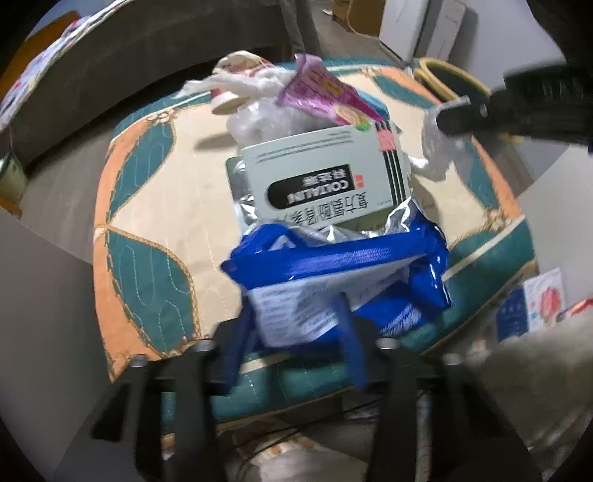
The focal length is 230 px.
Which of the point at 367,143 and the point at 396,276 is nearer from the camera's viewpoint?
the point at 396,276

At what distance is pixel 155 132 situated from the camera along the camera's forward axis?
0.746 ft

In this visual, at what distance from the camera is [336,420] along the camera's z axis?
273mm

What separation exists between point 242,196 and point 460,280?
197 millimetres

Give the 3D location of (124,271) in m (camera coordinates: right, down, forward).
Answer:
(-0.155, 0.024, 0.162)

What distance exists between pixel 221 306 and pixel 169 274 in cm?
5.2

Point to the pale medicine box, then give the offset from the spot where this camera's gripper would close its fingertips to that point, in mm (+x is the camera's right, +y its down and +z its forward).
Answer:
(322, 174), offset (18, -84, 24)

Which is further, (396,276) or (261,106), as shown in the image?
(261,106)

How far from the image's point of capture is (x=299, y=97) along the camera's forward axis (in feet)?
0.564

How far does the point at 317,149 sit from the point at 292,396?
17.3 cm

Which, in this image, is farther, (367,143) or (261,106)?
(261,106)

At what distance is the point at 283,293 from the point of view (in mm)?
112

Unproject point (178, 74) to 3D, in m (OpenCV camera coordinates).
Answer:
(-0.518, -0.749, 0.691)

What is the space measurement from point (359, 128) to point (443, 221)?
11.7 centimetres

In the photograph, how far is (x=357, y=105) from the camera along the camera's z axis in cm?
17.4

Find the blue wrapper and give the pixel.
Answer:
[334, 260]

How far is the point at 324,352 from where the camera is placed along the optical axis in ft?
0.468

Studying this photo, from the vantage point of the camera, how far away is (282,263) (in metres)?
0.110

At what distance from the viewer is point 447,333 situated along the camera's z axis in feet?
0.488
